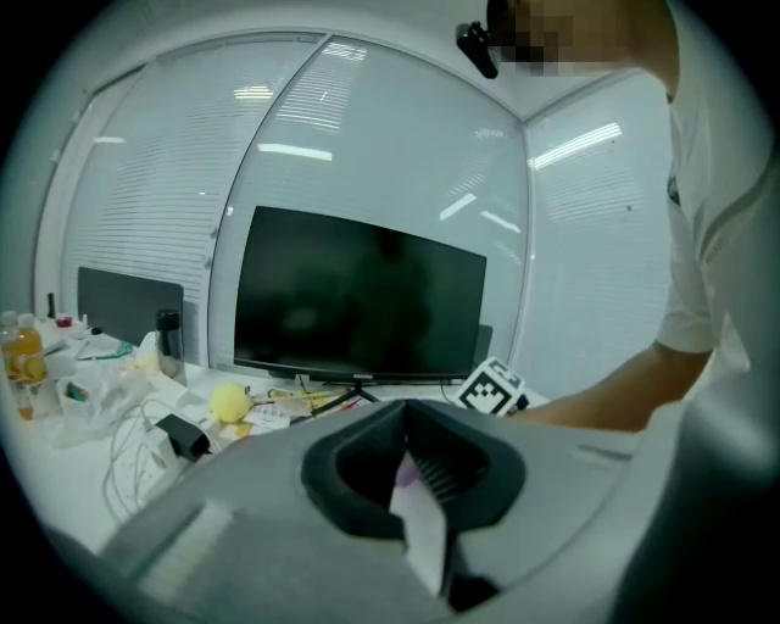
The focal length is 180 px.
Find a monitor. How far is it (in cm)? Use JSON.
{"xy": [361, 293], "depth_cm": 42.3}
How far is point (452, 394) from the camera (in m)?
0.646
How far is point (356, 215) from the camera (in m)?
0.563
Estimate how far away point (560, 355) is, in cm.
66.1
